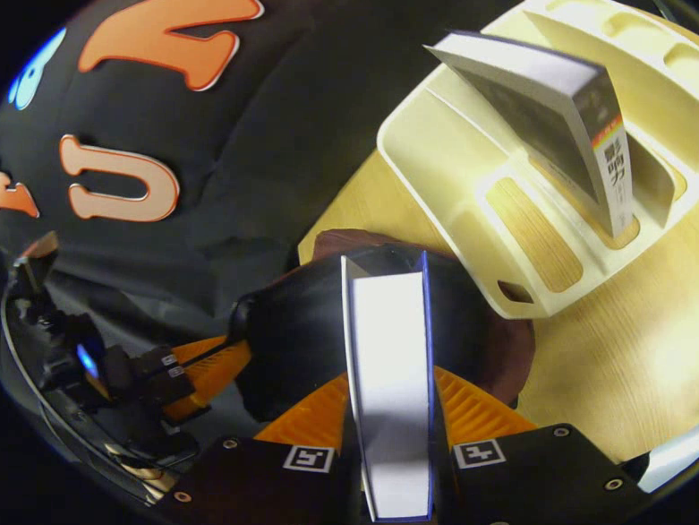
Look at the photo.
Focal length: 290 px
Measured from the camera, the point at <482, 369> is 25 centimetres away.
From the viewpoint of this photo, the point at <417, 344> is 11 centimetres away.
Seen from the camera, the point at <340, 73> lies at a depth of 38 centimetres.
